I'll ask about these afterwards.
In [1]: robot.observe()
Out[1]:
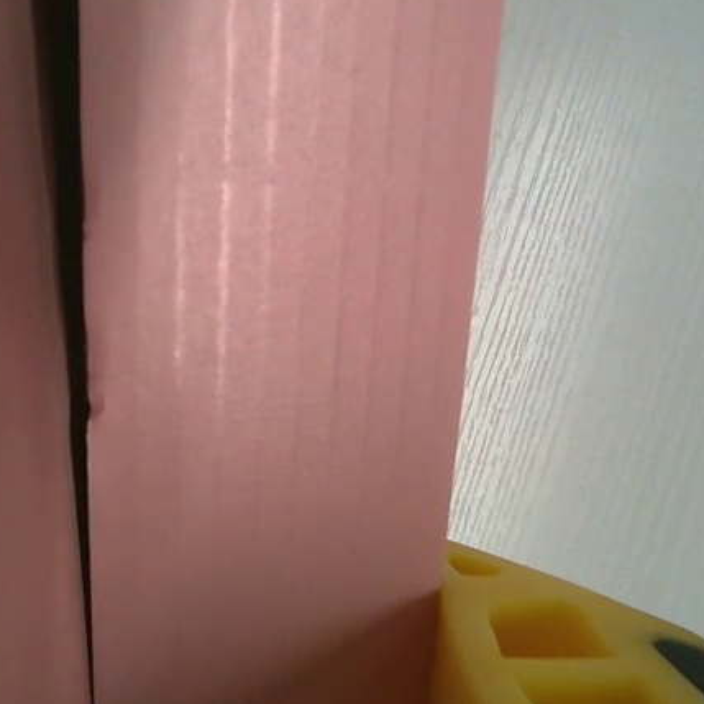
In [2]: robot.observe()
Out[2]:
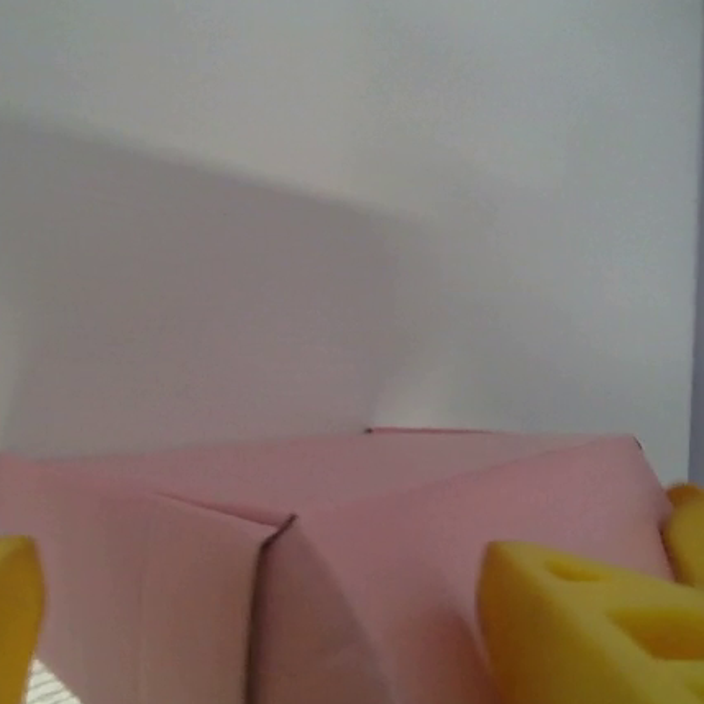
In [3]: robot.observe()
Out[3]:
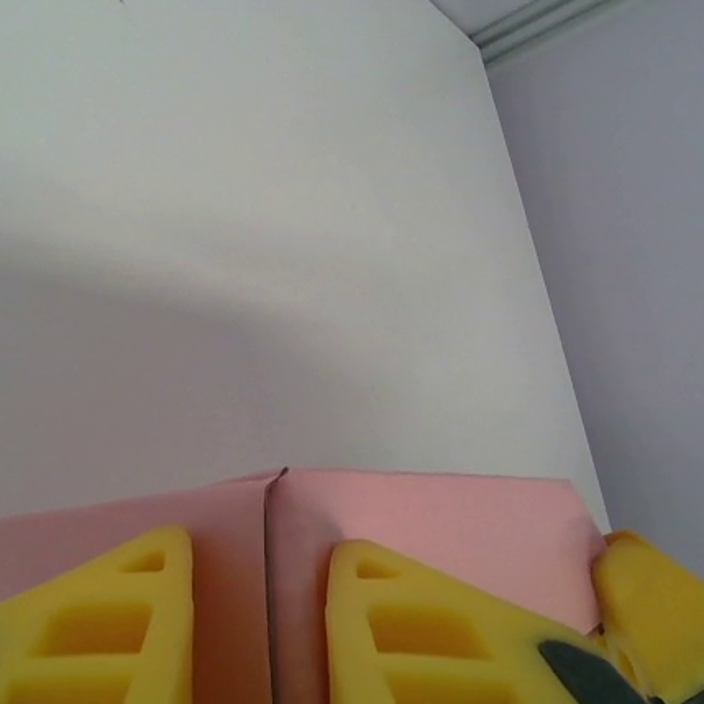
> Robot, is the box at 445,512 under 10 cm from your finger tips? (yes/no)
Yes
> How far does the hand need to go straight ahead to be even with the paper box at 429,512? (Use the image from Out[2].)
The paper box at 429,512 is 1.5 cm ahead.
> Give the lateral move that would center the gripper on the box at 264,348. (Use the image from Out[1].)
Around 0.1 cm to the left.
